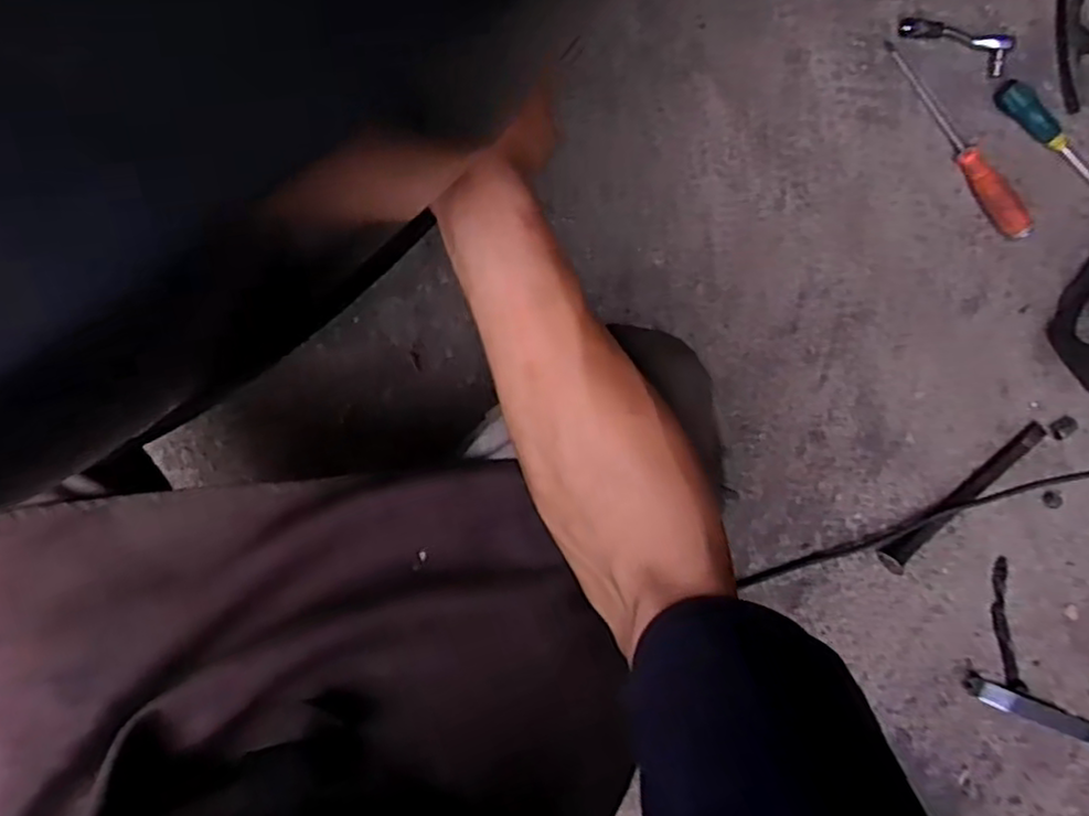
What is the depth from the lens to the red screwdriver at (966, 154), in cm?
82.6
